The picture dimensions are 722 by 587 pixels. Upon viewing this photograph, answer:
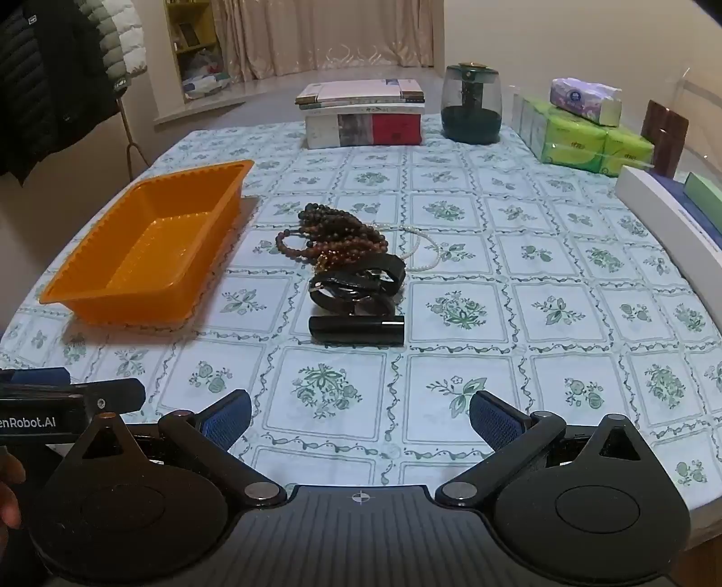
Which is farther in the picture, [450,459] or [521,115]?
[521,115]

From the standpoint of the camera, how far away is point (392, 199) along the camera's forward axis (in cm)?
41.8

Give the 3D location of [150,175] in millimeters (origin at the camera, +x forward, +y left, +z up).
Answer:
(579, 450, 293)

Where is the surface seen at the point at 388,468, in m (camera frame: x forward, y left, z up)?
(0.197, -0.018, -0.099)

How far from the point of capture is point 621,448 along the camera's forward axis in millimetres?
61

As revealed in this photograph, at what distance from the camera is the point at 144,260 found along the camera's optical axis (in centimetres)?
36.8

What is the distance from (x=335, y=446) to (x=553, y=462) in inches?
6.34

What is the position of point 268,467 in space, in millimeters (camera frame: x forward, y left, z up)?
(201, 61, -103)

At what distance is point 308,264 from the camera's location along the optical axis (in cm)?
34.1

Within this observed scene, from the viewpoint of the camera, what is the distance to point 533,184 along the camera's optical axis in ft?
1.407

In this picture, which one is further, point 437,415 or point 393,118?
point 393,118

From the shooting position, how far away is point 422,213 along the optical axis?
0.394m

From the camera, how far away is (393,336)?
25.5 cm

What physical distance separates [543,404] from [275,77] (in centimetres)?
216.5

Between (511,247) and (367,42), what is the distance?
1.981 meters

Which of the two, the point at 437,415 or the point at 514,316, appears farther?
the point at 514,316

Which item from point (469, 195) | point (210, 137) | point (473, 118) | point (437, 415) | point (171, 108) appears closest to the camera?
point (437, 415)

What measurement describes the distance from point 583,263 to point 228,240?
413mm

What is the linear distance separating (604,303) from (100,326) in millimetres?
529

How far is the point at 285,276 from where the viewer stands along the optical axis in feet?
1.079

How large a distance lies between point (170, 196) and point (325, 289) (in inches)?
12.84

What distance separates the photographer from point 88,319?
11.31 inches

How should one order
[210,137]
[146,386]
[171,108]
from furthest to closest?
[171,108] → [210,137] → [146,386]
